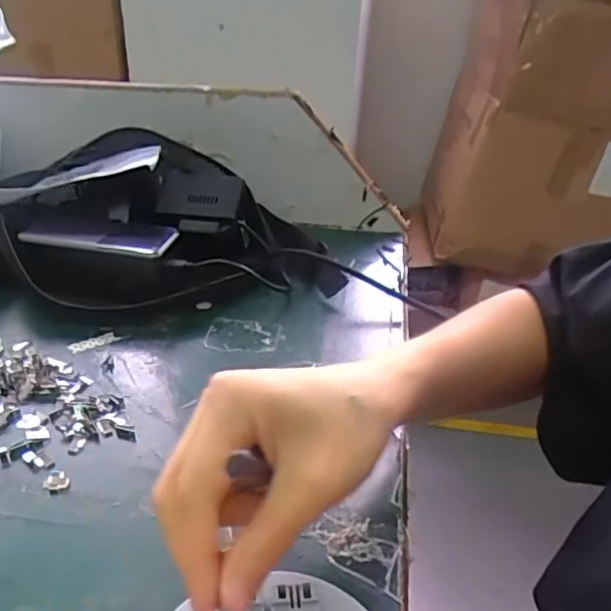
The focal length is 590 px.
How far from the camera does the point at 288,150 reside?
24.27 inches

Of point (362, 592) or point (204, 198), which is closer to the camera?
point (362, 592)

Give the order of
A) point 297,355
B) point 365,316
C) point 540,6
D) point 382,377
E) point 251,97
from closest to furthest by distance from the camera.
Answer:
point 382,377
point 297,355
point 365,316
point 251,97
point 540,6

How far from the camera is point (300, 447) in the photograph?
219mm

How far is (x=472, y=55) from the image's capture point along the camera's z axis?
1.628 meters

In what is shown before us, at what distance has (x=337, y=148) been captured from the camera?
0.615 m

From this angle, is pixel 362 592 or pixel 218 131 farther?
pixel 218 131

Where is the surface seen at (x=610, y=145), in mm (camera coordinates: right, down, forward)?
(649, -338, 1325)

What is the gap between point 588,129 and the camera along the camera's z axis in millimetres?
1325

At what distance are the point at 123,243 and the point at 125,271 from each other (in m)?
0.023

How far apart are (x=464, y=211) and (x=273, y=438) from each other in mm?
1249

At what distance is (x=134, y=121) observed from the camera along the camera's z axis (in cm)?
61.2

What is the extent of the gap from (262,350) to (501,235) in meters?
1.086

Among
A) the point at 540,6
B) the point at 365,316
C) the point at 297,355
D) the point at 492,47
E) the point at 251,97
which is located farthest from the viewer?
the point at 492,47

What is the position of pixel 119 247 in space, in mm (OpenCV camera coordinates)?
(-150, -45, 473)

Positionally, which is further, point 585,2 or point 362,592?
point 585,2

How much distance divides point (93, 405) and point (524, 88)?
1.214 m

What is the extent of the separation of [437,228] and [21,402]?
4.359ft

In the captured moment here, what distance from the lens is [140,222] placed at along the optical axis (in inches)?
20.38

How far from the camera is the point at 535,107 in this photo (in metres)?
1.313

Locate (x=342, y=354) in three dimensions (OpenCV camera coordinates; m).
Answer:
(0.027, 0.038, 0.455)

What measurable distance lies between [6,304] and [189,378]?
0.196 m

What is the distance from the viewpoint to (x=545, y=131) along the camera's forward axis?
132.4cm
